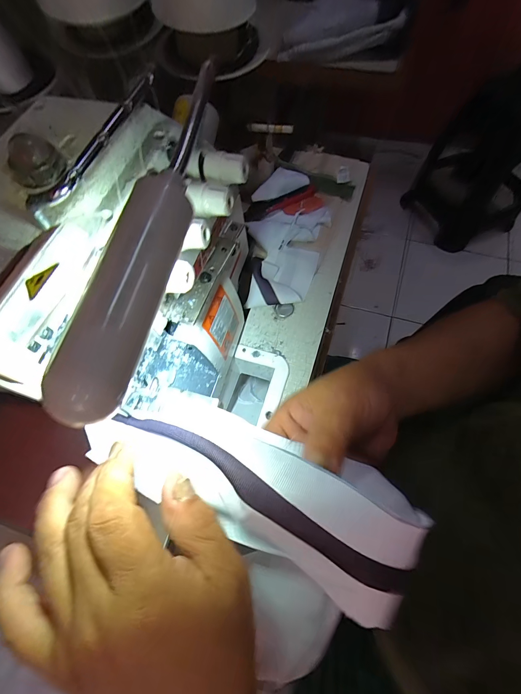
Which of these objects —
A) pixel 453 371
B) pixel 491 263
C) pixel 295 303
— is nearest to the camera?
pixel 453 371

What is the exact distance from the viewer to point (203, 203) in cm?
18.9

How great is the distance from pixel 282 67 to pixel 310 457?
79.1 centimetres

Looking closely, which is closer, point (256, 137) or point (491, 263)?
point (256, 137)

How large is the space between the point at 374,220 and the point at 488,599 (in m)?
1.443

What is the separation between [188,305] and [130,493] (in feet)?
0.401

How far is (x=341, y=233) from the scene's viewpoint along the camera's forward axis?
0.411 meters

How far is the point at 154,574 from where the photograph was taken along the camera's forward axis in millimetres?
140

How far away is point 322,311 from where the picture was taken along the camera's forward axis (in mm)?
368

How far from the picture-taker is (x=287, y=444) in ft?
0.688

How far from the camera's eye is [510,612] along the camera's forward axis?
18.5 cm

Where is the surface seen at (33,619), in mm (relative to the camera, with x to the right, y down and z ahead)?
(-110, 133, 154)

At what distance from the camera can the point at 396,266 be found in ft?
4.868

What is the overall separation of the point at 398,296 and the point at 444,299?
0.742 ft

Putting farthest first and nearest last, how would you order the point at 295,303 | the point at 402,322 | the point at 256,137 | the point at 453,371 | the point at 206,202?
1. the point at 402,322
2. the point at 256,137
3. the point at 295,303
4. the point at 453,371
5. the point at 206,202

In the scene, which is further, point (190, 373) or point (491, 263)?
point (491, 263)

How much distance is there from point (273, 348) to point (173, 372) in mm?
129

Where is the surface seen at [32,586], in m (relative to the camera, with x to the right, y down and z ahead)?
(-0.119, 0.125, 0.165)

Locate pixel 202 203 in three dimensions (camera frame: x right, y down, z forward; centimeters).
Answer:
(-3.5, -8.6, 18.9)

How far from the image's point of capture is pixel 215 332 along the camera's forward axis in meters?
0.276

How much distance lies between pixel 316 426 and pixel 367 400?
4.1 centimetres

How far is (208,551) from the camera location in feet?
0.530

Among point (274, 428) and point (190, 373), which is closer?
point (274, 428)
